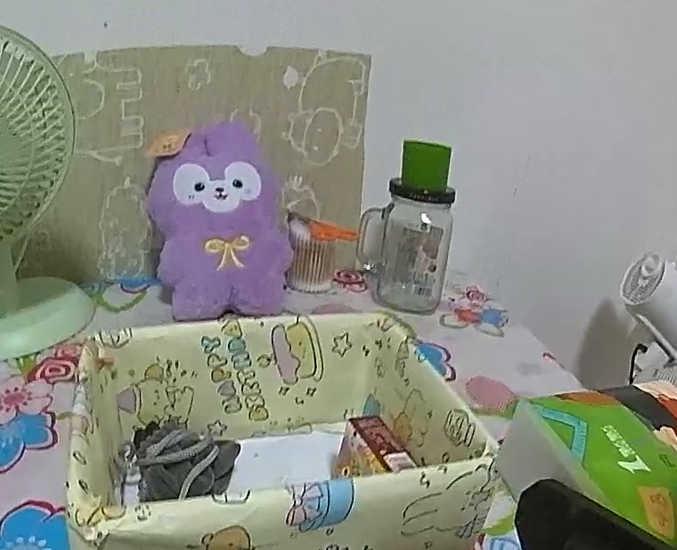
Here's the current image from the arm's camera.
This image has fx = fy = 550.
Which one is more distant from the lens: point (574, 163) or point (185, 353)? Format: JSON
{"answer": "point (574, 163)"}
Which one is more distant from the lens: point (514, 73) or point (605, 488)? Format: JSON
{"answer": "point (514, 73)"}
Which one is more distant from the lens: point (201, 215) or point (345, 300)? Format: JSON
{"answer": "point (345, 300)"}
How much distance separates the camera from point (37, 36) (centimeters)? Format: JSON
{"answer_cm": 51.9}
